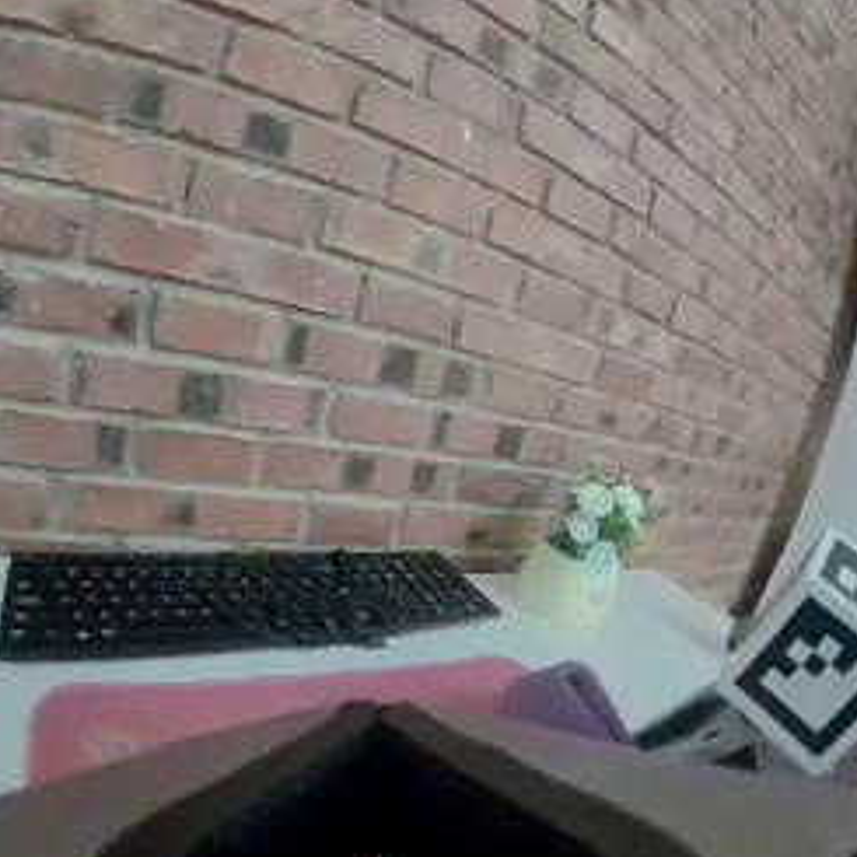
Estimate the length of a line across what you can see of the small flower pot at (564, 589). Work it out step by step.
Physical size ≈ 11.1 cm
Edge pixels: (519, 577), (611, 601)
Size in pixels = sqrt((611 - 519)^2 + (601 - 577)^2) = 95 px
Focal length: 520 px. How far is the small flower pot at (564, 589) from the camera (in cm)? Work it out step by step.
Distance = focal length * physical size / size in pixels = 520 * 11.1 / 95 = 60.8 cm
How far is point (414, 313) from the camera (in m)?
0.529
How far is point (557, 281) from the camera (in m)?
0.599
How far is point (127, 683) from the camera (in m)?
0.318
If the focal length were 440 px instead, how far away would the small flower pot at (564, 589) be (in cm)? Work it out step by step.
Distance = focal length * physical size / size in pixels = 440 * 11.1 / 95 = 51.4 cm
